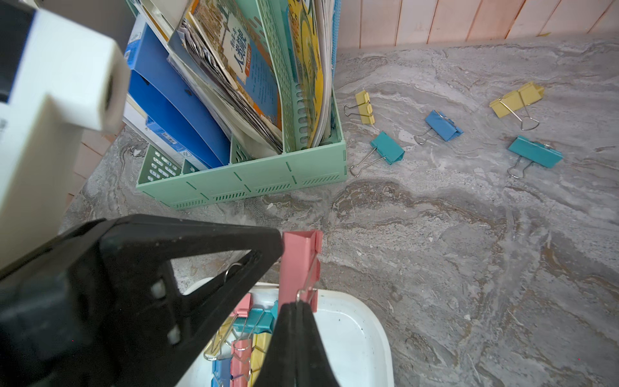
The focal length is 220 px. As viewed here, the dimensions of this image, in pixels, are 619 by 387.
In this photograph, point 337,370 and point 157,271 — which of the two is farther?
point 337,370

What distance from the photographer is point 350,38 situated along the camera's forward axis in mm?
506

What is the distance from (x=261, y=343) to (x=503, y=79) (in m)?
0.541

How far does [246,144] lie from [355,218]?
20.2cm

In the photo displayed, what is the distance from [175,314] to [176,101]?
21.9 centimetres

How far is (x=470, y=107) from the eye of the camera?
362 mm

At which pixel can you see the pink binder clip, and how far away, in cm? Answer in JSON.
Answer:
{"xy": [296, 261], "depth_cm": 12.6}

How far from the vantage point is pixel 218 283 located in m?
0.117

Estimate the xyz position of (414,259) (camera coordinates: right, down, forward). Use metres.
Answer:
(0.154, 0.084, 0.283)

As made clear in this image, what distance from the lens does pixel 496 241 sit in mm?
271

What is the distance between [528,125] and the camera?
327 millimetres

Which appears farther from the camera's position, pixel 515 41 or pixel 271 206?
pixel 515 41

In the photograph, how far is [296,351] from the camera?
0.065 meters

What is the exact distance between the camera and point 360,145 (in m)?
0.379

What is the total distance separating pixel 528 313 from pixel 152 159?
54.4 cm

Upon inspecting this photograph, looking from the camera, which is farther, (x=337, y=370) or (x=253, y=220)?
(x=253, y=220)

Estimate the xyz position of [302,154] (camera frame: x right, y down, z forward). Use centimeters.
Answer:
(0.7, -4.6, 29.1)

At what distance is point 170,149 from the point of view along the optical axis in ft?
1.159
